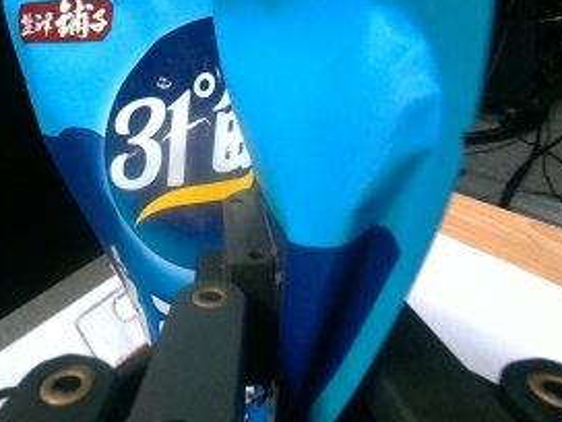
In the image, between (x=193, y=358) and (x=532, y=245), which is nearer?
(x=193, y=358)

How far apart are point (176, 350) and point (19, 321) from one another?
59.70 inches

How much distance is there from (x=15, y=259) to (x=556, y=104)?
6.035 ft

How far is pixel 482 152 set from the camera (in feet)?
5.23

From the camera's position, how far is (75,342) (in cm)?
47.3

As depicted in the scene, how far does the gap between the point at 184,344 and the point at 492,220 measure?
1.644 ft

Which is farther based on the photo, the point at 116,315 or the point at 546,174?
the point at 546,174

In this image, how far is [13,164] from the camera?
1043 millimetres

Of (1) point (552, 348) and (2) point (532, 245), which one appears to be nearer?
(1) point (552, 348)

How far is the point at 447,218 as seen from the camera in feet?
1.71

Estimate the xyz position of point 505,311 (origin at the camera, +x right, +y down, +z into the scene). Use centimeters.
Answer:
(18.1, 8.2, 39.5)

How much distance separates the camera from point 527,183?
142.5cm

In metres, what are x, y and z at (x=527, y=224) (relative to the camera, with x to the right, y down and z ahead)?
(0.245, 0.013, 0.489)

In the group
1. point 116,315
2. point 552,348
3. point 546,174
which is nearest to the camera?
point 552,348

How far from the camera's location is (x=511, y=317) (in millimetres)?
390

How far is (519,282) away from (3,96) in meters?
1.05

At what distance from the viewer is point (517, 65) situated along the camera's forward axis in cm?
151.7

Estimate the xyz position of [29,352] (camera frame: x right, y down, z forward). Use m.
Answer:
(-0.285, 0.162, 0.475)

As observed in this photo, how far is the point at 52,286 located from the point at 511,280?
4.153 ft

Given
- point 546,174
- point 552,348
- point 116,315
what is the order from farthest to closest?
point 546,174
point 116,315
point 552,348

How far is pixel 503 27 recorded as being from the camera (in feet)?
4.83

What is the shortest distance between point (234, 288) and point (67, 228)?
4.296 feet

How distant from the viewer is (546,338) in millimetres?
371
